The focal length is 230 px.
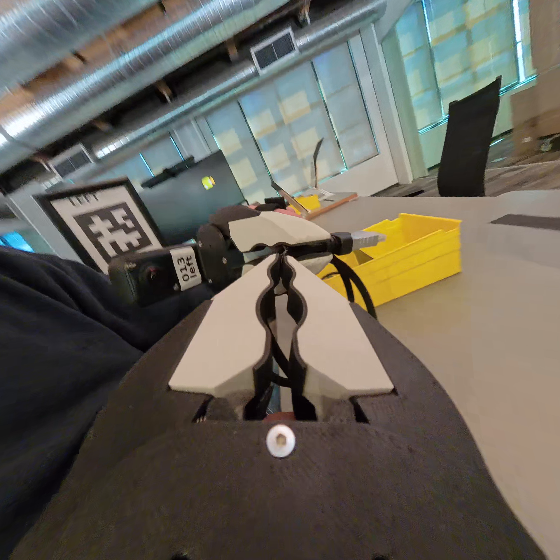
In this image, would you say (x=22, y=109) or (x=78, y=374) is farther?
(x=22, y=109)

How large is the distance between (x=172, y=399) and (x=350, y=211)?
5.036ft

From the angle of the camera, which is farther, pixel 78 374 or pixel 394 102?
pixel 394 102

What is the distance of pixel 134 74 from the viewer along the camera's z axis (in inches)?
102.58

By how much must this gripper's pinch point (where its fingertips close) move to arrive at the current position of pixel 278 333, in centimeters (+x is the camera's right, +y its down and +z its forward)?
(-0.4, 14.0, 39.7)

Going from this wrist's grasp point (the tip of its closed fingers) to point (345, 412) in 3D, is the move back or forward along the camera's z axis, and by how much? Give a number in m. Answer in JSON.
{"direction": "back", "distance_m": 0.094}

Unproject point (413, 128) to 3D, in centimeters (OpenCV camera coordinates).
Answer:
(246.0, -278.2, 432.2)

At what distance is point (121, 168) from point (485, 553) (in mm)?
5829

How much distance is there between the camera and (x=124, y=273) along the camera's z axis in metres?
0.181

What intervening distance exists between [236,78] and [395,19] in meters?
2.518

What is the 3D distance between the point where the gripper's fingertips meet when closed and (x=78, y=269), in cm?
34.0

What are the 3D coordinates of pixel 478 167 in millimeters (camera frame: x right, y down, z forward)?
(816, -461, 966)

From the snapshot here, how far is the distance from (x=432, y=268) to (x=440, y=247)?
0.136ft

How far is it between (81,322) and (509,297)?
58.9 cm

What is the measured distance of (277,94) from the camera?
4.399 m

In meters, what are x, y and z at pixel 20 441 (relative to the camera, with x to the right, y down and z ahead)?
(-0.215, 0.134, 0.195)

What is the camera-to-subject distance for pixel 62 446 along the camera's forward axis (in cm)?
20.1

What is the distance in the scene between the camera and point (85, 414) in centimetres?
23.0

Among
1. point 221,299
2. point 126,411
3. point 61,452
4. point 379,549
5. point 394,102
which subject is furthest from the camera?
point 394,102

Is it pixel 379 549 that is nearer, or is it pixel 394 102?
pixel 379 549

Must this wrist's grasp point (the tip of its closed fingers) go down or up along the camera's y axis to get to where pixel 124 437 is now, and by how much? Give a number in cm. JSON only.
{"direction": "down", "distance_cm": 5.1}

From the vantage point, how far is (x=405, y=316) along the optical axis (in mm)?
412

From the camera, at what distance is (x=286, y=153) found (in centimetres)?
474.3

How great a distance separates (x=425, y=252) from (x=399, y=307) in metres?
0.110

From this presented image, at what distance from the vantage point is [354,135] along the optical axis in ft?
15.422

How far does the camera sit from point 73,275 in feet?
1.060

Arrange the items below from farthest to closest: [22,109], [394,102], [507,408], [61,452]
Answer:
[394,102], [22,109], [507,408], [61,452]
